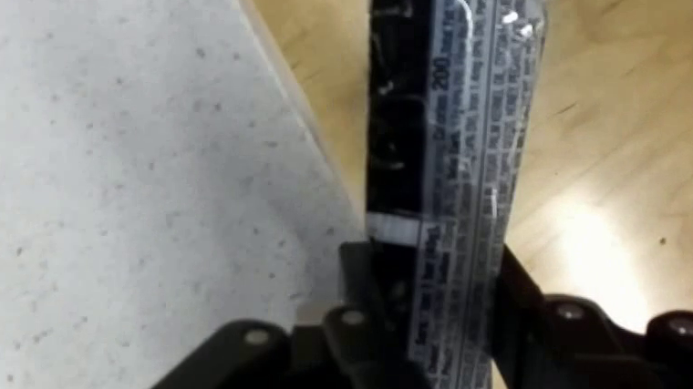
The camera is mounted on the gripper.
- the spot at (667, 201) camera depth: 340 millimetres
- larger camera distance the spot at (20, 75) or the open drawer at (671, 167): the open drawer at (671, 167)
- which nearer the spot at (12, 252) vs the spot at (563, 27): the spot at (12, 252)
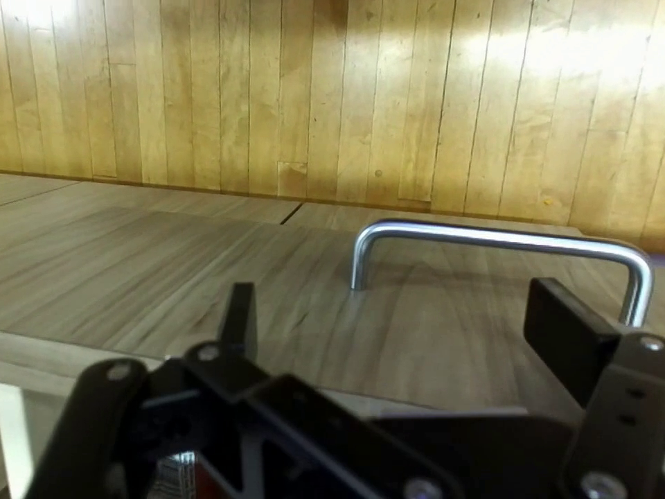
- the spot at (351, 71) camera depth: 876 millimetres
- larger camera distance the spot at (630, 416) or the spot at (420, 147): the spot at (420, 147)
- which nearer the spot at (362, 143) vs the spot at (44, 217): the spot at (44, 217)
